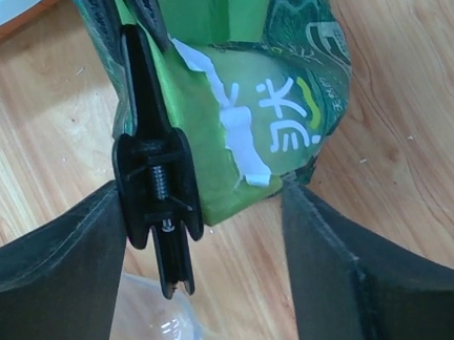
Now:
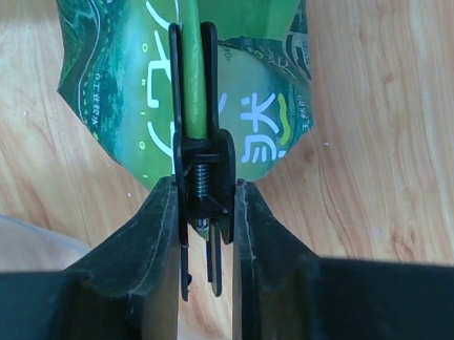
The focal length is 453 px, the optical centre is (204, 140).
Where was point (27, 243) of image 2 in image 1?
[126, 296]
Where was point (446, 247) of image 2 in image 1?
out of view
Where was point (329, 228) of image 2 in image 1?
[441, 232]
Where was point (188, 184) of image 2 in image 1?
moved
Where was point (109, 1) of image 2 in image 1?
hidden
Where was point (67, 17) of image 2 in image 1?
[105, 64]
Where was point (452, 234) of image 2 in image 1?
out of view
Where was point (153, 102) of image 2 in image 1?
hidden
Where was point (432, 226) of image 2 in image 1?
out of view
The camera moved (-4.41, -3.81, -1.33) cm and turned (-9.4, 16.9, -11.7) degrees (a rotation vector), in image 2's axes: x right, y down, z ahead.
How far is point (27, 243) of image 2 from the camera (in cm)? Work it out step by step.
In image 1: (126, 296)
Lens distortion: small
Corrected for the turn = (126, 296) rotated by (9.4, -16.9, 11.7) degrees = (-42, 195)
Shift in x = -42 - 27 = -69 px
Pixels from centre = -42 - 204 = -246 px
Depth = (focal length * move right - pixels from centre * move ahead) / shift = (453 * (-4.41) - (-246) * (-1.33)) / (-69) = (-1997.73 - 327.18) / (-69) = -2324.91 / (-69) = 33.7 cm
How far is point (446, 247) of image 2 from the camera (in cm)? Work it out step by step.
In image 1: out of view, so can't triangulate
Estimated depth ≈ 35.8 cm
